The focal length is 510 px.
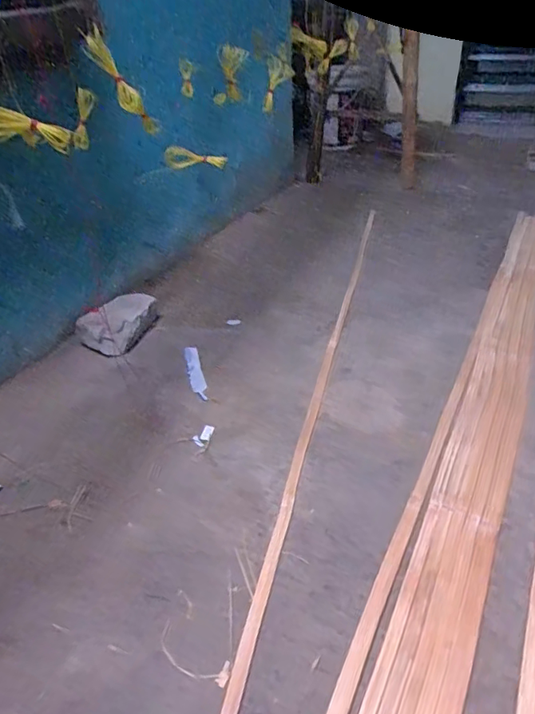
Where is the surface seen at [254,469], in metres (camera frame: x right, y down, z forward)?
(-0.025, 0.214, 0.976)

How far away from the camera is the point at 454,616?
2.229ft

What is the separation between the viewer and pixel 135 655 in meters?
0.693

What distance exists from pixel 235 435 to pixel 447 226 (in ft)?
4.581

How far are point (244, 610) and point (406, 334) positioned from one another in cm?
81.9

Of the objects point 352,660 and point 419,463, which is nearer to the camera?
point 352,660

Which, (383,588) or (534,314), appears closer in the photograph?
(383,588)

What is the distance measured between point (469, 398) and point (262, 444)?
1.400 ft

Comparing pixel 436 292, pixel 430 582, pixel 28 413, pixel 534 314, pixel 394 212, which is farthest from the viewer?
pixel 394 212

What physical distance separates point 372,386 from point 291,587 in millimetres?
515

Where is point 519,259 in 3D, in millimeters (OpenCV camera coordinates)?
(743, -288, 1511)

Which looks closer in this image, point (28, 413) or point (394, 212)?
point (28, 413)

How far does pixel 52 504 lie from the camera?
0.883 meters

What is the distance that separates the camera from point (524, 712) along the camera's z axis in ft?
1.927

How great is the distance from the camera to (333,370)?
1159 mm

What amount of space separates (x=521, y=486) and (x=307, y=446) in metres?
0.369

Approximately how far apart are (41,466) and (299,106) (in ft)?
5.541

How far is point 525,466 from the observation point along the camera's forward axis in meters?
0.880

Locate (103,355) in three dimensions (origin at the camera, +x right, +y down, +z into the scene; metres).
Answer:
(-0.399, -0.003, 1.244)

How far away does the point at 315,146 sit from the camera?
2215 mm

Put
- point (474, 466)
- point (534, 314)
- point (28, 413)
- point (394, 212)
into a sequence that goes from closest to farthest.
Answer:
point (474, 466), point (28, 413), point (534, 314), point (394, 212)

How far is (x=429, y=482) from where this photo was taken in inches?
34.11

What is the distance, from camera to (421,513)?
2.682 feet
